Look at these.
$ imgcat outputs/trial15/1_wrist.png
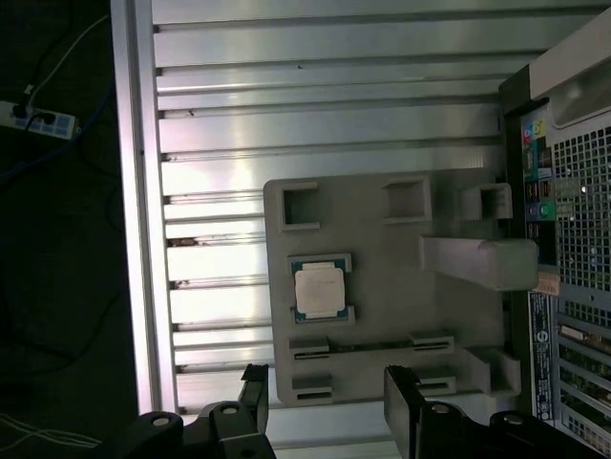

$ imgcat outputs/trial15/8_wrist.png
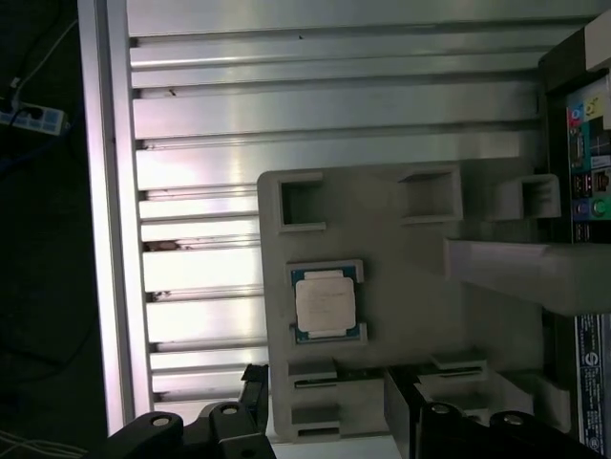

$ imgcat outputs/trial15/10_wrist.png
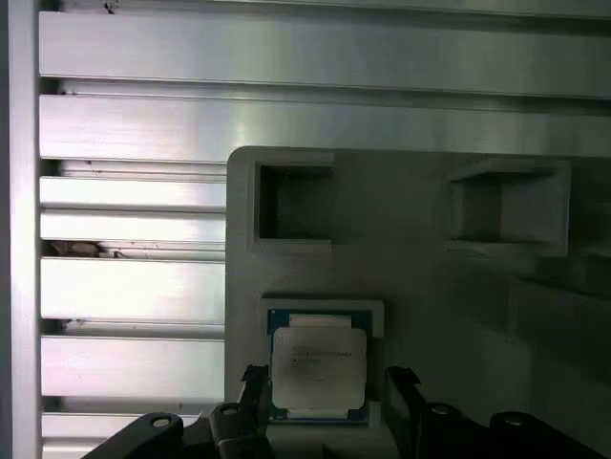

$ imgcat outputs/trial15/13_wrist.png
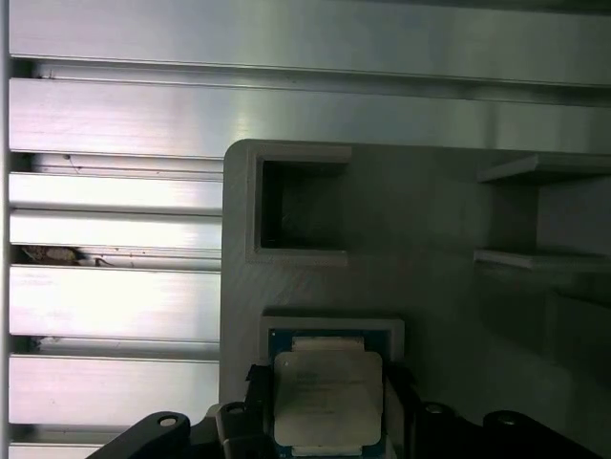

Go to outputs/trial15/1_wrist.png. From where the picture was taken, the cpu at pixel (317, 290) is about 13.1 in away.
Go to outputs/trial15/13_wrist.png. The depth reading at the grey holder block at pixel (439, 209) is 6.3 in.
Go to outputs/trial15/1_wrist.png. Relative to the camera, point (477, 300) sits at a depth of 13.9 in.
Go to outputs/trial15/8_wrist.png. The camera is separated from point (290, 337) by 11.3 in.
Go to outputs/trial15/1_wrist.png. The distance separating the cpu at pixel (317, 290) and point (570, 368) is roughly 8.9 in.
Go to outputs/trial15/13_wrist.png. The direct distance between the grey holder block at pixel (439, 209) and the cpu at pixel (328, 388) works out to 3.4 in.
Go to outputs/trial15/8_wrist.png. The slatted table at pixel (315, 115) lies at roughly 11.6 in from the camera.
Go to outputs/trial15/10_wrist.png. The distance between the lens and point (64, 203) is 7.3 in.
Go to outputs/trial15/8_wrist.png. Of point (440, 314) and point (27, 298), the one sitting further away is point (27, 298).
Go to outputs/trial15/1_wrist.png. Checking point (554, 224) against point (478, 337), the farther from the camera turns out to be point (478, 337).
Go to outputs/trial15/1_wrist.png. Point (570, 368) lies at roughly 12.5 in from the camera.
